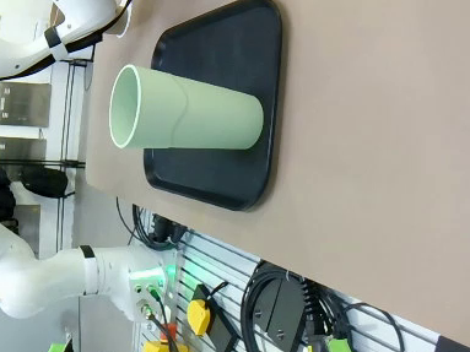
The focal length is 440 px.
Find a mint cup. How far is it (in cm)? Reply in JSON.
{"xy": [188, 123], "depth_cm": 44.7}
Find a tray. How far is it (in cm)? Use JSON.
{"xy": [249, 54], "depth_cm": 51.3}
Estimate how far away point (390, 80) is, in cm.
33.9
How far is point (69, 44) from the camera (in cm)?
76.6
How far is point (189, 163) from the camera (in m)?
0.648
